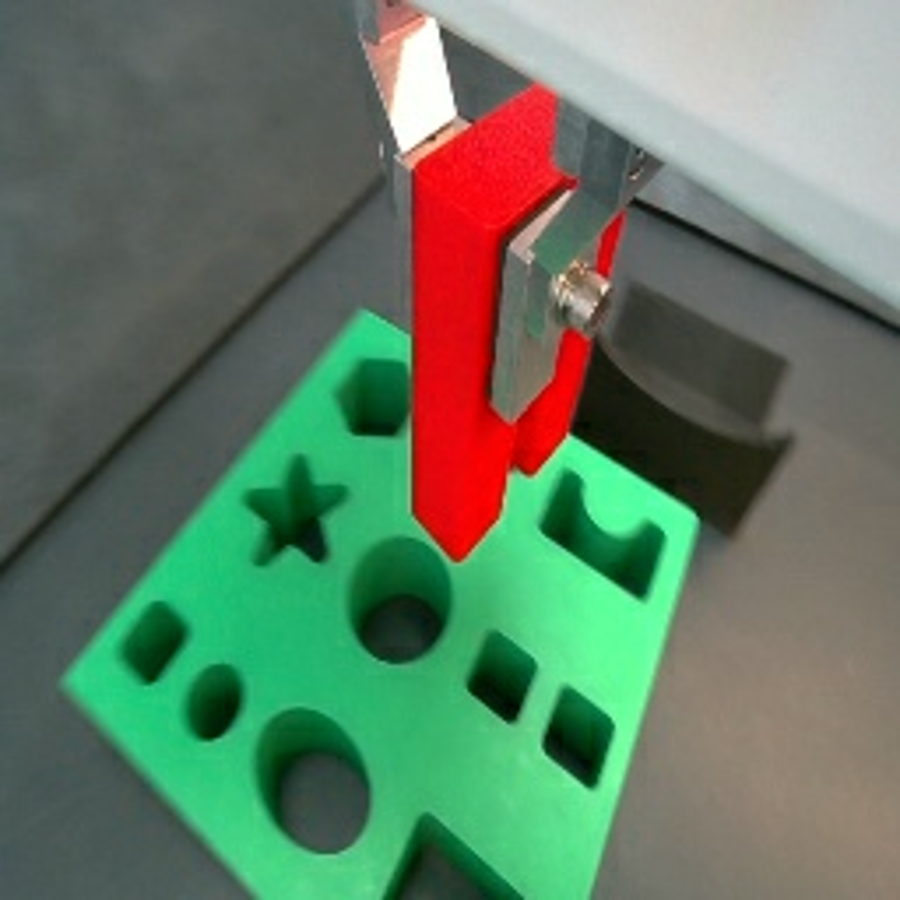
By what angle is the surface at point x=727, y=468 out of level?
89°.
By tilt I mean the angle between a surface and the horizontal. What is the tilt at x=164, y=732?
0°.
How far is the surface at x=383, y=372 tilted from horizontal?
88°.
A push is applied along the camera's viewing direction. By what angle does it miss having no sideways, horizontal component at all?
38°.
